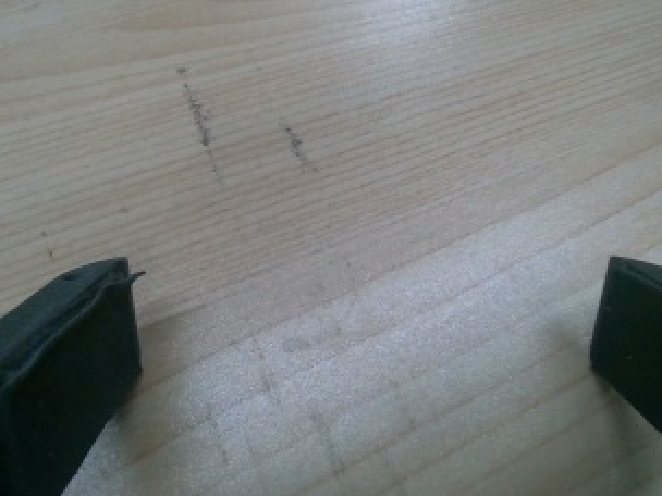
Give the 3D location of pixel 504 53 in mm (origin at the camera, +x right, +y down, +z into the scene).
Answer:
(50, -56, 138)

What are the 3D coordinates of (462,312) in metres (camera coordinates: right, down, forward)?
(0.028, 0.014, 0.103)

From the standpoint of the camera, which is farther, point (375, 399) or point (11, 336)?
point (375, 399)

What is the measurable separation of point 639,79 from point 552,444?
0.345ft

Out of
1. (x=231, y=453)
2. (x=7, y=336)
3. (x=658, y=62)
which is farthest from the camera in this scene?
(x=658, y=62)

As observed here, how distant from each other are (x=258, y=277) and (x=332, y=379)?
2.8 cm

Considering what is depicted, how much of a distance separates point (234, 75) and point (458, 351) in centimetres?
9.5

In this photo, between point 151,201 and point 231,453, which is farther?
point 151,201

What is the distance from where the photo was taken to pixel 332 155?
121 mm

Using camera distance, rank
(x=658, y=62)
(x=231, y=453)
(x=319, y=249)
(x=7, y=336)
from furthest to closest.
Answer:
(x=658, y=62) > (x=319, y=249) > (x=231, y=453) > (x=7, y=336)

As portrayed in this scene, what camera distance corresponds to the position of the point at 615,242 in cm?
11.2

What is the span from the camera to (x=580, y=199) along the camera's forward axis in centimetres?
11.7

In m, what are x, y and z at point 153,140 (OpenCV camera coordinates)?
(-0.046, -0.028, 0.122)

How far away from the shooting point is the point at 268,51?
13.7 centimetres

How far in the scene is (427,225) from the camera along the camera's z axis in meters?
0.11

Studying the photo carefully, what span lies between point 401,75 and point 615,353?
8.9 cm

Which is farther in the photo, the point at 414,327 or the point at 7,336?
the point at 414,327

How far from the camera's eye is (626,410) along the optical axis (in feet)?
0.31

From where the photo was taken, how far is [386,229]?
0.367ft

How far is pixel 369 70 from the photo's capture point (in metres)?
0.13

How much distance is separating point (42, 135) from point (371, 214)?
0.292ft

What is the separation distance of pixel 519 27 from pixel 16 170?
147 millimetres

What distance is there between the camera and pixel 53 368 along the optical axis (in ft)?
0.20
